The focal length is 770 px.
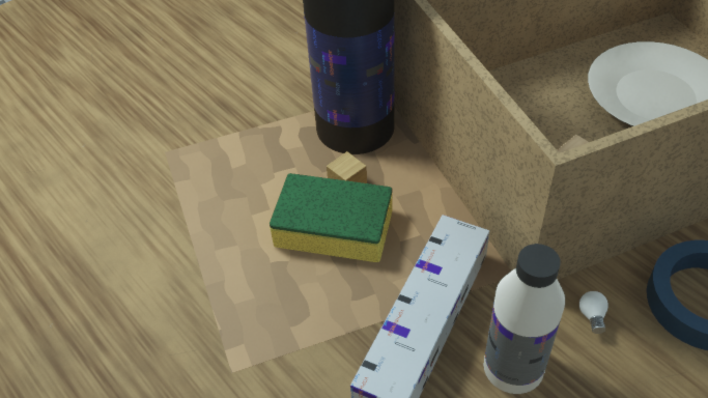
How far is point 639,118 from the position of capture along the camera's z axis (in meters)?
0.84

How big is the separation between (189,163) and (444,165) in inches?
10.84

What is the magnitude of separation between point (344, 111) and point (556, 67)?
0.942ft

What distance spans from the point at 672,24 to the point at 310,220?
552 millimetres

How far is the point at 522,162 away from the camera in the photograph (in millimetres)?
636

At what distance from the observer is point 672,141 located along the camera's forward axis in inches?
24.94

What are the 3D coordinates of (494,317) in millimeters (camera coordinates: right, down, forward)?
(110, 92, 598)

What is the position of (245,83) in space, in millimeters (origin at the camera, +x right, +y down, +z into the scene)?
(-130, -138, 929)

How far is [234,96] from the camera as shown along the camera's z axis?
91.3 centimetres

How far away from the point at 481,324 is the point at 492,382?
0.06 m

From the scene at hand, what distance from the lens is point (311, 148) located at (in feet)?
2.79

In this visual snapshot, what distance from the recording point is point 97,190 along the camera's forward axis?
0.82m

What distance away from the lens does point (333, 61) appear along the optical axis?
0.75 meters

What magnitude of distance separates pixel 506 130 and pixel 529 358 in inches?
7.38

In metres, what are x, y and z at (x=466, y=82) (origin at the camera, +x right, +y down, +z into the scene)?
(0.100, -0.103, 0.687)

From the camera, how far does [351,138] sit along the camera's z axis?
82.4cm

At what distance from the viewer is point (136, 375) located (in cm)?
67.5
